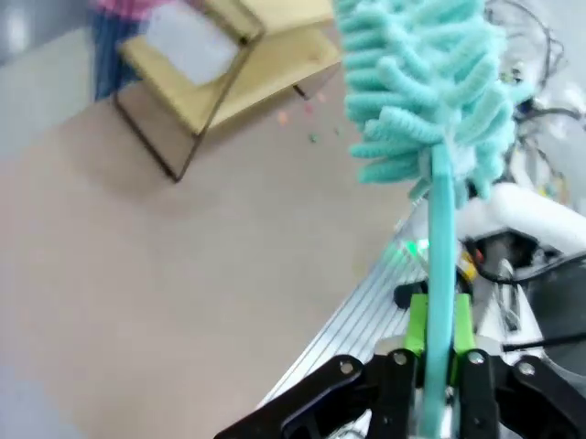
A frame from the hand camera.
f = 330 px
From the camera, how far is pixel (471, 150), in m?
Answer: Around 0.13 m
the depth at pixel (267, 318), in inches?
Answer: Around 25 in
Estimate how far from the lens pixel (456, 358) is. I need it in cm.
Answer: Around 10 cm
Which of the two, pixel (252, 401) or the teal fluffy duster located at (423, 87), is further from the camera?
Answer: Pixel (252, 401)
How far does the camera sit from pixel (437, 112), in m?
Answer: Around 0.12 m
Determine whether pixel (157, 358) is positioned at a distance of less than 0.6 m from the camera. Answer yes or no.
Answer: Yes
